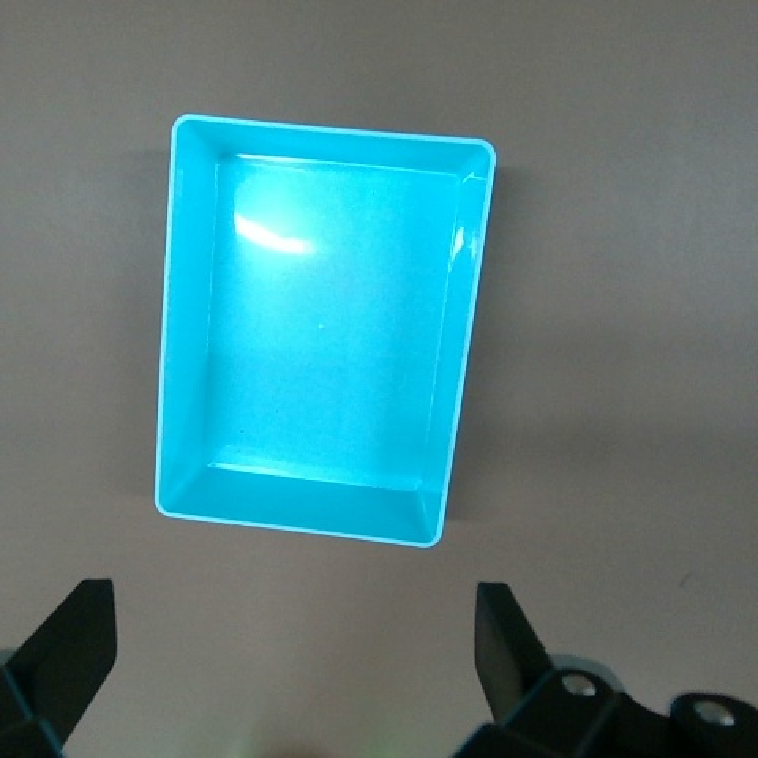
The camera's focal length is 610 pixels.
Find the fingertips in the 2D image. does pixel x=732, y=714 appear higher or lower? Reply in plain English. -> Pixel x=732, y=714 is lower in the 2D image.
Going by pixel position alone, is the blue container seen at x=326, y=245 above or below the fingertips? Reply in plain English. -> The blue container seen at x=326, y=245 appears above the fingertips in the 2D image.
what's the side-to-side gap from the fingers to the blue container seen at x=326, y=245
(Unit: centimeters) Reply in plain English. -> I'd say 0.3 cm to the right.
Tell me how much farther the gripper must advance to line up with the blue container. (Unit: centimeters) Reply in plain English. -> The blue container: 41.1 cm.
